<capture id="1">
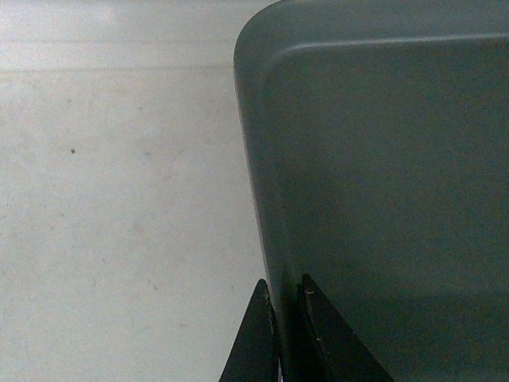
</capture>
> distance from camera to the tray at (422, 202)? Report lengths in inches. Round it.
5
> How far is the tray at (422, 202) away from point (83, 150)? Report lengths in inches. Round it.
8
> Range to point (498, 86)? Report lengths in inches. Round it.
6
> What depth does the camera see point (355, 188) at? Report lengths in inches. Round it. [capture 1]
5
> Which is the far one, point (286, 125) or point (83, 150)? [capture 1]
point (83, 150)
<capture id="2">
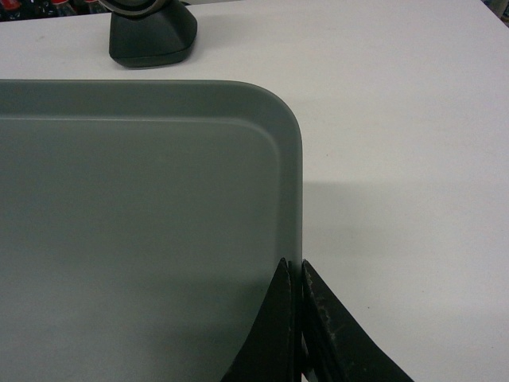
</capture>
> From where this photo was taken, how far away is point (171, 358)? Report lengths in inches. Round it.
4
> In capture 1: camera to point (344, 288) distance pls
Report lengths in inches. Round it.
4
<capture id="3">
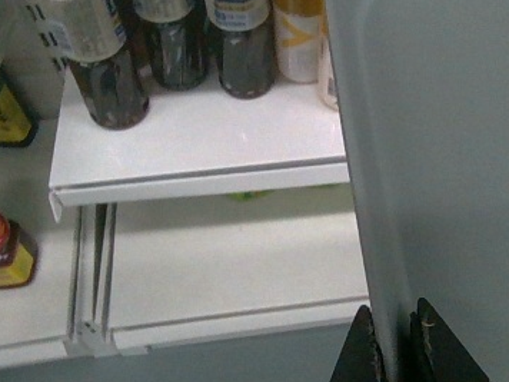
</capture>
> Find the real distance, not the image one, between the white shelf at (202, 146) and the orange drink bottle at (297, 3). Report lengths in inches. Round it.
7
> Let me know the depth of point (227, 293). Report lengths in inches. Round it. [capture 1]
8
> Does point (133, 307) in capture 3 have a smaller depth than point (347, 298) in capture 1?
no
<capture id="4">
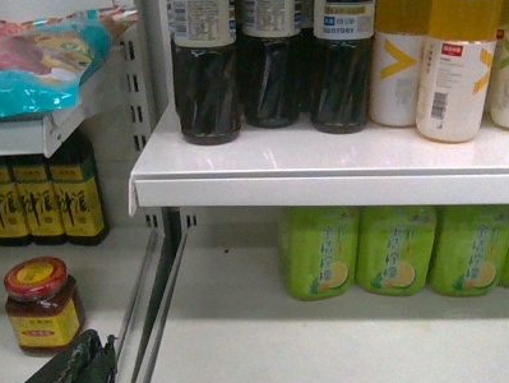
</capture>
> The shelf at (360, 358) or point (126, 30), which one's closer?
shelf at (360, 358)
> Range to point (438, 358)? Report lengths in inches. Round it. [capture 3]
3
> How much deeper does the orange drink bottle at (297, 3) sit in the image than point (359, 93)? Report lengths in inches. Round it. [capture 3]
18
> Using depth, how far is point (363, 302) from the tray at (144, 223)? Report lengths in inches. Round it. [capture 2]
5
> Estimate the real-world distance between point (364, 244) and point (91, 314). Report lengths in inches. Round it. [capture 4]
15
